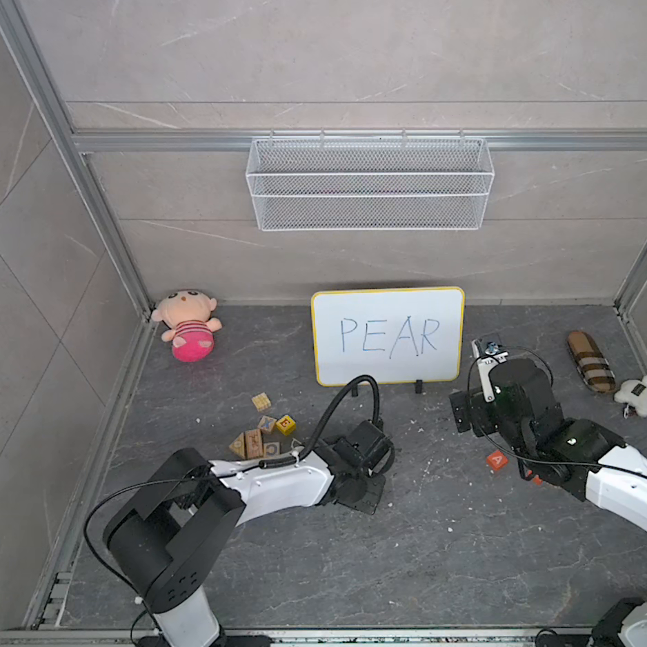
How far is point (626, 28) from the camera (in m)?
0.808
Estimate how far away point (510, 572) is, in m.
0.840
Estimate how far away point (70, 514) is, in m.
0.955
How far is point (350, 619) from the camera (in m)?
0.797
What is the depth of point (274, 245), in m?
1.138
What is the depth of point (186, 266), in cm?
117.9
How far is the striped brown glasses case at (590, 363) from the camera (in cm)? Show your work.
Opposite edges: (571, 331), (609, 395)
Physical size ~ 16.7 cm
Size in pixels = sqrt((609 - 571)**2 + (395 - 331)**2) = 74 px
Focal length ~ 500 px
Depth = focal length * physical size / size in pixels = 500 * 16.7 / 74 = 112.8 cm
